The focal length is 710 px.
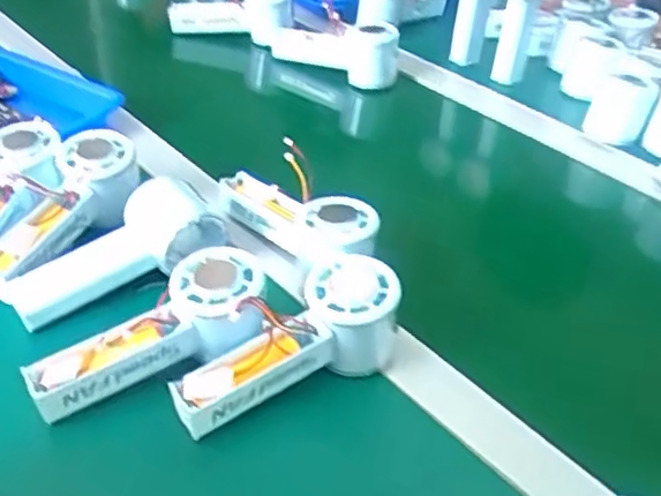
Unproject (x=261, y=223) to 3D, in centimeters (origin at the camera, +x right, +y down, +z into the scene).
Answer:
(-5.3, -1.9, 54.7)

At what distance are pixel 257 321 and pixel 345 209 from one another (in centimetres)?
10.9

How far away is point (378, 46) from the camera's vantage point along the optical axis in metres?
0.79

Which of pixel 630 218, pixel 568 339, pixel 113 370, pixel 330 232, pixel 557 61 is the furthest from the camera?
pixel 568 339

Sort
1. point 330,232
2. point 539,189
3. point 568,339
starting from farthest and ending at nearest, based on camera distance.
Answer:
point 568,339
point 539,189
point 330,232

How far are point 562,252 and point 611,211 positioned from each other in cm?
14.2

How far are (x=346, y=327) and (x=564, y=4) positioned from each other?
637mm

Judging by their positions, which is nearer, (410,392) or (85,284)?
(410,392)

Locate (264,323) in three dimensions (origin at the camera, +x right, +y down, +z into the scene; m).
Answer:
(-0.041, 0.047, 0.442)

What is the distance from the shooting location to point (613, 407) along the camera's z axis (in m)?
1.02

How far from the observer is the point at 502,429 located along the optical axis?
0.43 m

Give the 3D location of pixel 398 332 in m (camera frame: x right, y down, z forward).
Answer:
(0.047, 0.058, 0.492)

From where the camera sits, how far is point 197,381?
0.41 meters

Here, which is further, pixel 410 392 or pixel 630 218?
pixel 630 218

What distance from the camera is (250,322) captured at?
44.0 centimetres

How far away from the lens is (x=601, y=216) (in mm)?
736

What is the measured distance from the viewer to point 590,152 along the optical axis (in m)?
0.74

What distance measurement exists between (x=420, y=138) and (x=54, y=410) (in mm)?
613

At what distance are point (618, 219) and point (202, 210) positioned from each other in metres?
0.43

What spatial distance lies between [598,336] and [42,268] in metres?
0.75

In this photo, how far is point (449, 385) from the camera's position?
0.46m

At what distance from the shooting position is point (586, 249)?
847 millimetres

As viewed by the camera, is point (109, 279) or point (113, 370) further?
point (109, 279)
